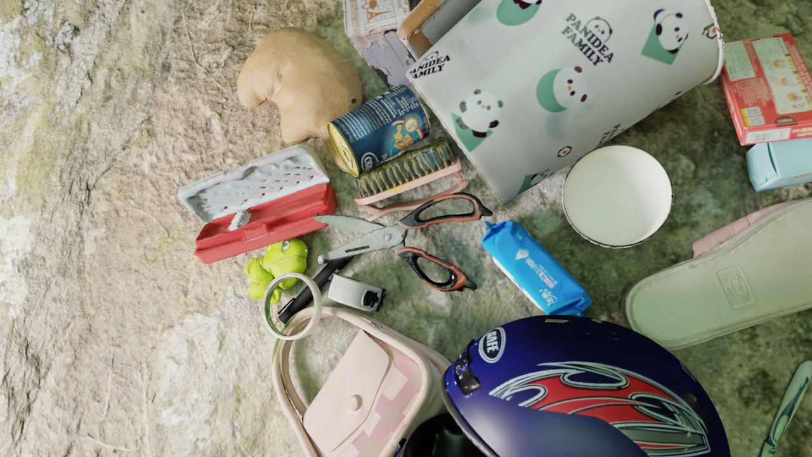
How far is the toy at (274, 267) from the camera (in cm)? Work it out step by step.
Edges: (302, 241), (250, 297)
True size: about 10.3 cm
Size in the image = sqrt((302 - 250)^2 + (297 - 241)^2) = 76 px
Focal length: about 580 px
Depth = focal length * true size / size in the image = 580 * 10.3 / 76 = 78.6 cm
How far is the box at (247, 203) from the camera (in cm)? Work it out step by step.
Edges: (195, 241), (335, 194)
True size: about 19.4 cm
Size in the image = sqrt((335 - 195)^2 + (241 - 194)^2) = 148 px
Depth = focal length * true size / size in the image = 580 * 19.4 / 148 = 76.0 cm
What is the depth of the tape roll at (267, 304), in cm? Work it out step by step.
Edges: (292, 272), (292, 340)
True size: about 8.7 cm
Size in the image = 340 - 272 = 68 px
Depth = focal length * true size / size in the image = 580 * 8.7 / 68 = 74.2 cm
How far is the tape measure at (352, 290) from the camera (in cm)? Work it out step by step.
Edges: (329, 285), (382, 302)
True size: about 7.0 cm
Size in the image = sqrt((382 - 329)^2 + (302 - 285)^2) = 56 px
Depth = focal length * true size / size in the image = 580 * 7.0 / 56 = 72.5 cm
